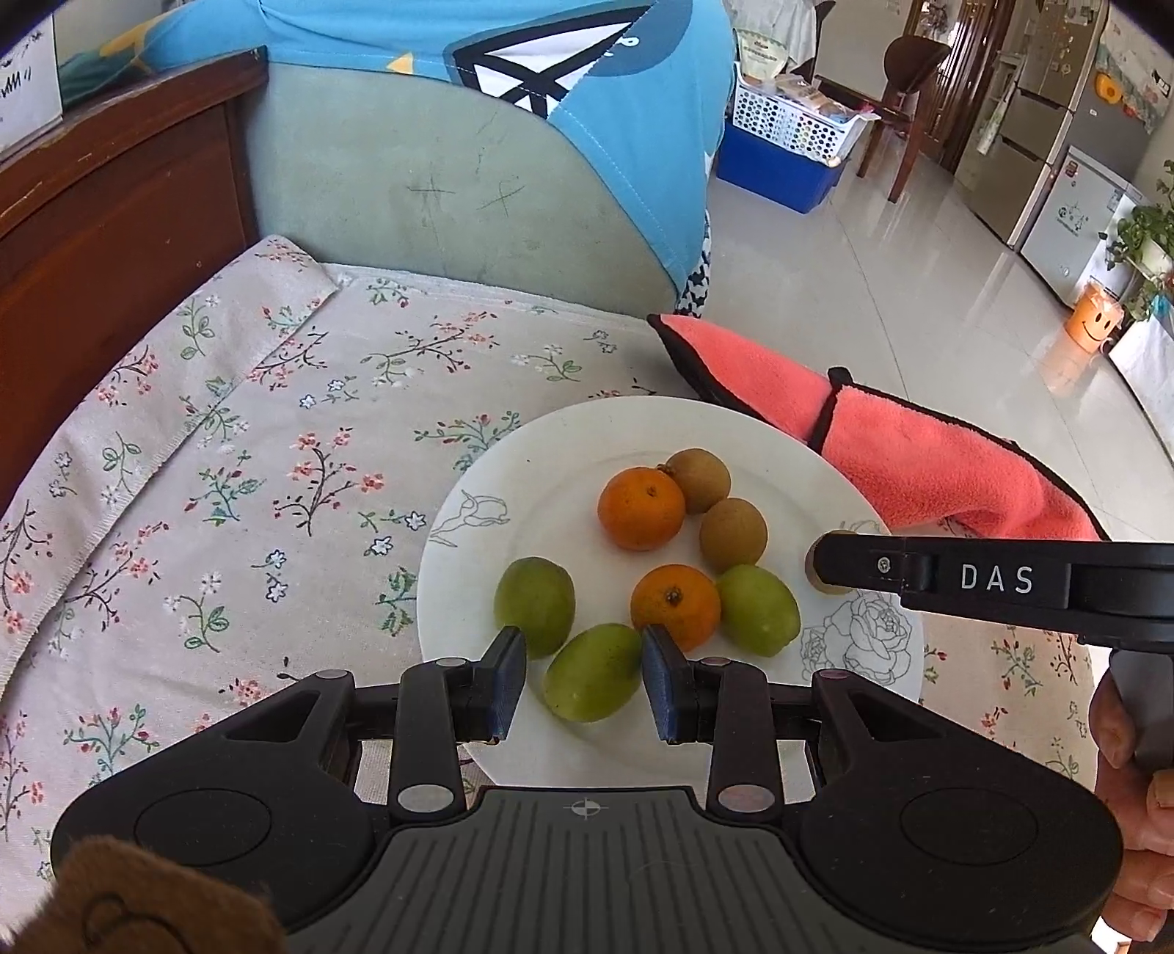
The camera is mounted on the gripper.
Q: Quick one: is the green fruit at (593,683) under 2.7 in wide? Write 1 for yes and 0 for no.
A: 1
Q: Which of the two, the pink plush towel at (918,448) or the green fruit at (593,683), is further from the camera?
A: pink plush towel
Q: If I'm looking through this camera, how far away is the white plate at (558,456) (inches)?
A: 9.4
